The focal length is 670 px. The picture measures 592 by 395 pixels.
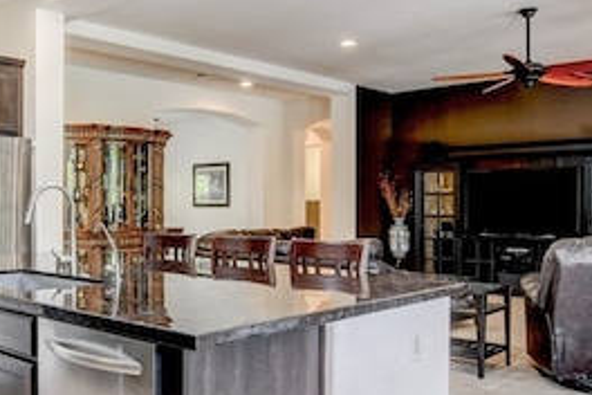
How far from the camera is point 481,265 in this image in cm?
905

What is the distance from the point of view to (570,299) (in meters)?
4.33

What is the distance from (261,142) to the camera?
10566 millimetres

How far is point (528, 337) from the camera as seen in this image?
504 cm

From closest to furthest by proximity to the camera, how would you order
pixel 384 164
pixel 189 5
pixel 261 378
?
pixel 261 378 < pixel 189 5 < pixel 384 164

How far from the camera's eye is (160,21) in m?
5.86

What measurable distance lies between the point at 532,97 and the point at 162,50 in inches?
193

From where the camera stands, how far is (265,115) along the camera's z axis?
34.5 feet

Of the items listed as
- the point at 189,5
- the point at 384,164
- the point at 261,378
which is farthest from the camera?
the point at 384,164

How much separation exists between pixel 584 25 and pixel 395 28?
1.68 metres

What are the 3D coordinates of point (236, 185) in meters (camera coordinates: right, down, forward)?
(-1.03, -0.19, 10.98)

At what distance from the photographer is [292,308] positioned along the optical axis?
1.92 m

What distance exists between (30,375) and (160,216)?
7.11 meters

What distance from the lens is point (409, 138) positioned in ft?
32.9

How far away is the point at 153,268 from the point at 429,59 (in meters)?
5.45

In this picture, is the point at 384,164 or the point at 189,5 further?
the point at 384,164

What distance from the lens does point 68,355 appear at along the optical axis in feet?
5.95

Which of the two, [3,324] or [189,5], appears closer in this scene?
[3,324]

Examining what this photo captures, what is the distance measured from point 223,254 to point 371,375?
1.38 meters

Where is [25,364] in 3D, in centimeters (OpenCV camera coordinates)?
(-87, 53, 201)

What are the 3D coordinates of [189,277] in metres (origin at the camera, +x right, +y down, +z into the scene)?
(-0.46, 0.34, 2.76)

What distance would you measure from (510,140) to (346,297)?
7.50 m
